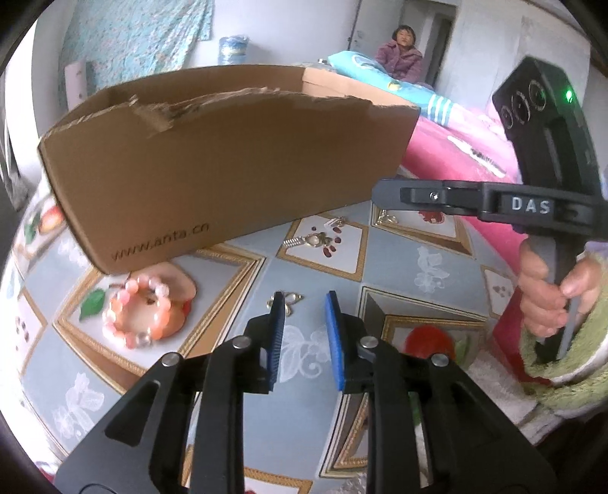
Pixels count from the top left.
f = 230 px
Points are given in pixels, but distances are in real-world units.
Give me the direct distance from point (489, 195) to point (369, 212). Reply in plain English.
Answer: Looks like 15.4 centimeters.
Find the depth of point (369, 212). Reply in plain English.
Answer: I'd say 23.5 centimeters.
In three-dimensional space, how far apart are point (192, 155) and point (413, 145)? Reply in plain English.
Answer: About 40.9 centimeters apart.
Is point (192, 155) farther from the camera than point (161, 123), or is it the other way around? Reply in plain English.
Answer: Point (192, 155) is further away.
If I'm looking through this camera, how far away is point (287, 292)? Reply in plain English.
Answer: 15.5 centimeters from the camera.
